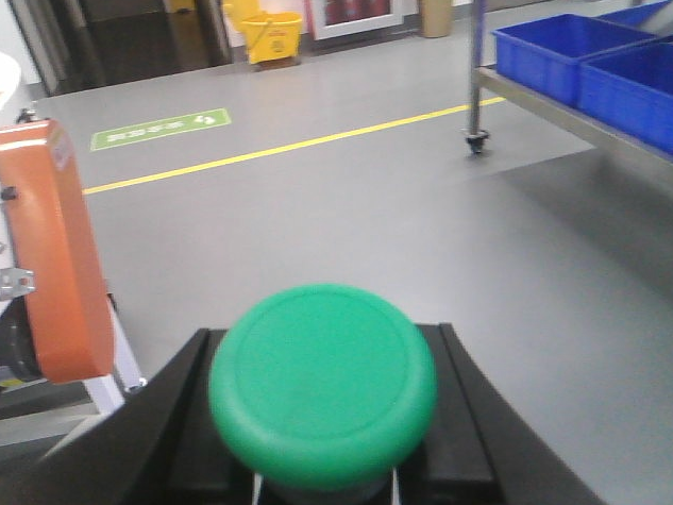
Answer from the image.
**Distance between point (555, 303) and point (80, 420) please
I need it in m. No need to be exact. Just the number.**
1.3

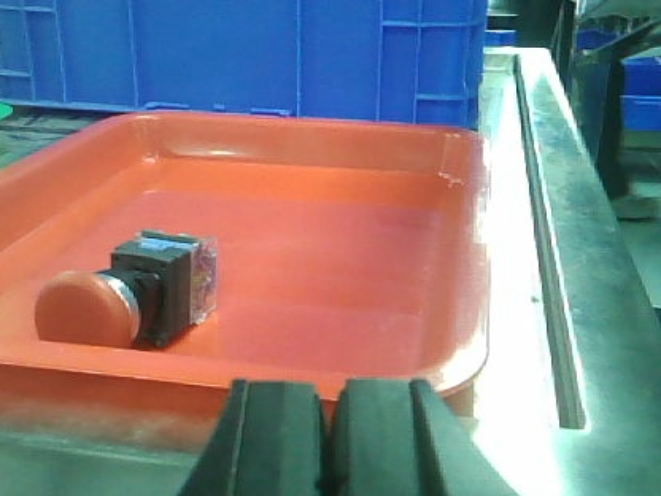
**Distance between point (247, 449) and point (398, 196) please
I need it in m. No need to be exact. Just the number.**
0.4

